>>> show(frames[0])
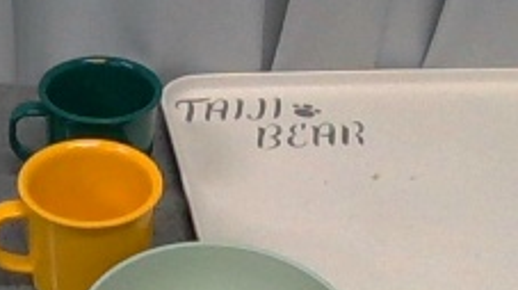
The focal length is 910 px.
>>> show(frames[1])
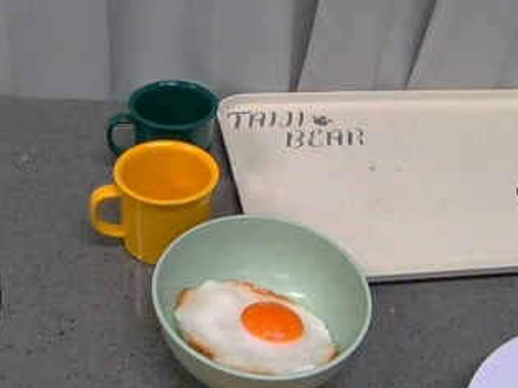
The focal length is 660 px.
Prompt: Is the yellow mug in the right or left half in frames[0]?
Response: left

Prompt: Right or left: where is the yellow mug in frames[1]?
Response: left

